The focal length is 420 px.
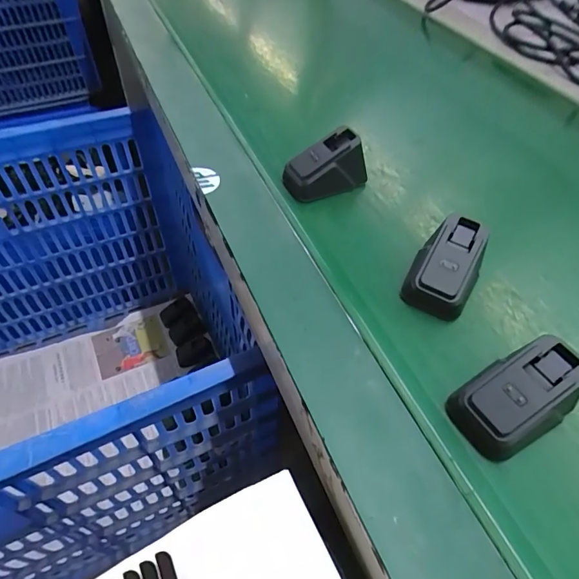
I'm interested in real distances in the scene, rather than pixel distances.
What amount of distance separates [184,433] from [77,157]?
446mm

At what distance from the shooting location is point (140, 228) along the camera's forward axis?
755 mm

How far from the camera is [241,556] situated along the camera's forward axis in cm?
21.8

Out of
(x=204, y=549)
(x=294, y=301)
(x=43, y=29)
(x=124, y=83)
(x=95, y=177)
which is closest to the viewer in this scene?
(x=204, y=549)

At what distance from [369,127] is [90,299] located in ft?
2.72

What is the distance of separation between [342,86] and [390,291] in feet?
2.92

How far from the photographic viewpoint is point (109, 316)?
2.797 ft

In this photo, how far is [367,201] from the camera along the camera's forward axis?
13.90 inches

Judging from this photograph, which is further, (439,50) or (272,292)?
(439,50)

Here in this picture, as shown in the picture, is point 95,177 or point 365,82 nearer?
point 95,177

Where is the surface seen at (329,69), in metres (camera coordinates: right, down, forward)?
(0.092, -0.509, 0.966)

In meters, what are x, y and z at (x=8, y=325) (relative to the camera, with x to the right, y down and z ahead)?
(-0.515, 0.067, 0.766)

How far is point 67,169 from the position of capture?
24.50 inches

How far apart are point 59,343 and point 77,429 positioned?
0.56 metres

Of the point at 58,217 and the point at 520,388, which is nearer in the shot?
the point at 520,388

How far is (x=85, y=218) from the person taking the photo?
2.284 feet

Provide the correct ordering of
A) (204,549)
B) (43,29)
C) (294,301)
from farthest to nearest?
(43,29) > (294,301) > (204,549)

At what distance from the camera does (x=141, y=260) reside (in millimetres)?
796

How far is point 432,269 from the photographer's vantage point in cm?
27.8

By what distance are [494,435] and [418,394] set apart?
4.9 centimetres

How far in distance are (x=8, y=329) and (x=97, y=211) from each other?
0.962 ft

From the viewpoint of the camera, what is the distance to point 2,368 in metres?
0.77

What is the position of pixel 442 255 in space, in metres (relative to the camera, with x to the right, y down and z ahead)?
(0.102, -0.023, 0.279)
